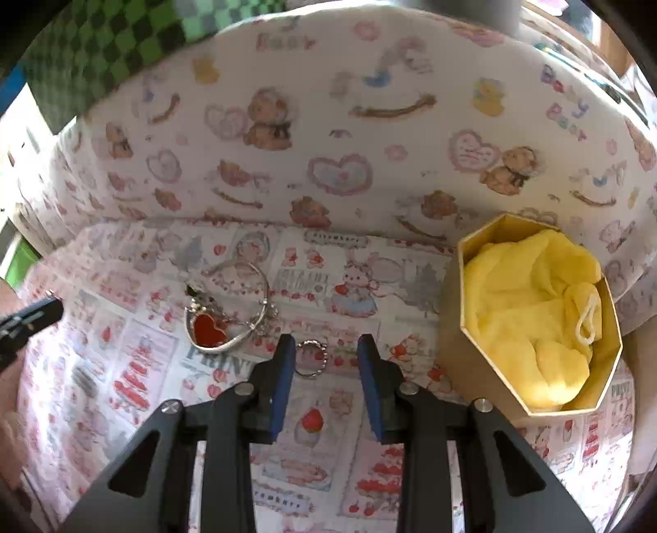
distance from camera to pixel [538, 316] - 11.1 cm
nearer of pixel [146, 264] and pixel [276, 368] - pixel [276, 368]
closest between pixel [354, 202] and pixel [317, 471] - pixel [317, 471]
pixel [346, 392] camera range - 11.9 cm
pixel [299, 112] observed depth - 10.3 cm
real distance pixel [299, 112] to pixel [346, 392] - 14.2 cm
